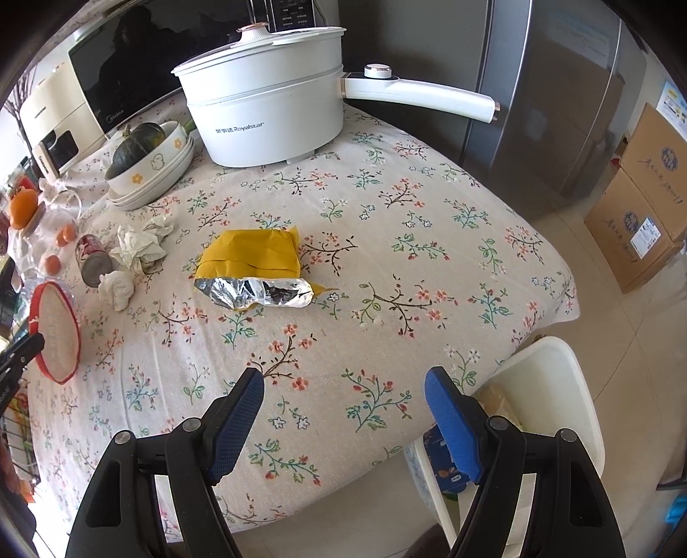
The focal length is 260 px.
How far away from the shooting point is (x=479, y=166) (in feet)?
1.242

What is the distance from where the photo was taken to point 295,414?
0.582 ft

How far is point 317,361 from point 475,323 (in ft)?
0.433

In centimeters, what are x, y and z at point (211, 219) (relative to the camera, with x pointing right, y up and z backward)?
(-16.1, 9.9, -27.7)

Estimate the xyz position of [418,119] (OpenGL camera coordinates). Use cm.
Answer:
(15.7, 39.3, -45.3)

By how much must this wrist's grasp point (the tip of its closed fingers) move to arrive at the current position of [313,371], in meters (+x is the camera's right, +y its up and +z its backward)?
(-0.025, -0.015, -0.063)

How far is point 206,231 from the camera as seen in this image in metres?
0.268

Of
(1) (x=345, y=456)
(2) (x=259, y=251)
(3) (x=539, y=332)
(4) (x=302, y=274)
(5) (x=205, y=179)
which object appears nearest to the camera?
(1) (x=345, y=456)

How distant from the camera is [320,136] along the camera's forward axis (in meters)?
0.300

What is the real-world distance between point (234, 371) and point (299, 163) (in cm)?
27.1

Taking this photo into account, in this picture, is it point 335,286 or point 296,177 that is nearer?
point 335,286

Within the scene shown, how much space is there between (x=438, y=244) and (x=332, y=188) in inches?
5.41

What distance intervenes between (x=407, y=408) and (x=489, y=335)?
3.58 inches

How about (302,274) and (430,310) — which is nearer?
(430,310)

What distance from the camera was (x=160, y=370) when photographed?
0.642ft

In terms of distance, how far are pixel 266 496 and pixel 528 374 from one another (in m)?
0.345

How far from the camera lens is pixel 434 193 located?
0.907 ft

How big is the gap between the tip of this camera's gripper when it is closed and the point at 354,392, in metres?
0.061

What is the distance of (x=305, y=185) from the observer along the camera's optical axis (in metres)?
0.291

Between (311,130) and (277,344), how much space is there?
0.263 meters

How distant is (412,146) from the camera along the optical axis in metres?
0.323

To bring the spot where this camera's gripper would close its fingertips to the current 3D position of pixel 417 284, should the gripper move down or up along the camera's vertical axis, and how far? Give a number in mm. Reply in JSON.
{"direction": "up", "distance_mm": 51}

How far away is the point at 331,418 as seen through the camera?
6.89 inches

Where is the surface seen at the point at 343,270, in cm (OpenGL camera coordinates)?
(-0.1, 2.8, -23.2)

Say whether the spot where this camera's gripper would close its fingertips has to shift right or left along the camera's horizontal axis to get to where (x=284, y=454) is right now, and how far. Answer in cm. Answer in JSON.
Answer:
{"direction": "left", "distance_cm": 4.5}

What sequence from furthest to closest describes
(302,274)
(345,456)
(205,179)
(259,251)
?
(205,179) → (302,274) → (259,251) → (345,456)
